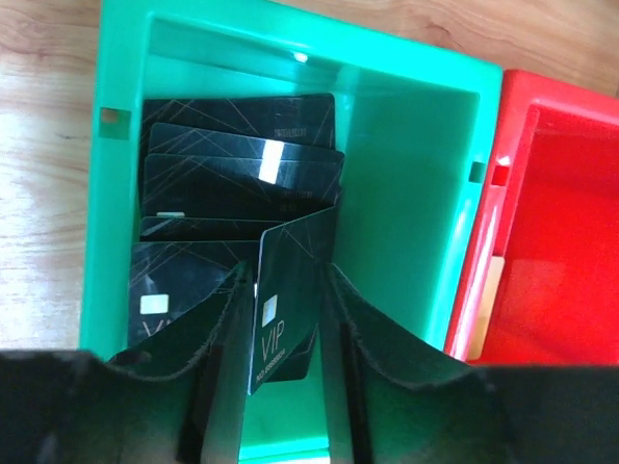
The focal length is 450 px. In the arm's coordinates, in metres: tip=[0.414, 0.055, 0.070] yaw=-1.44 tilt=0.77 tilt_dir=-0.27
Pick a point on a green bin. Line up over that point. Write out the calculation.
Green bin: at (101, 173)
Spot straight below the gripper: (246, 238)
Gap right in the image ≈ -0.054 m
Gap up in the image ≈ 0.035 m
Image right, in the arm's axes = (cos(yaw), sin(yaw)) = (cos(-1.44), sin(-1.44)) = (0.130, -0.991)
Image up, in the arm's axes = (-sin(yaw), cos(yaw)) = (0.991, 0.130)
Move = gap right * image right + gap up * image up = -0.054 * (0.130, -0.991) + 0.035 * (0.991, 0.130) = (0.028, 0.058) m
New position = tip + move = (0.414, 0.055) + (0.028, 0.058) = (0.442, 0.113) m
Distance to move = sqrt(0.028^2 + 0.058^2) = 0.064 m
Lined up to begin with (within 0.02 m)? 0.064 >= 0.02, so no
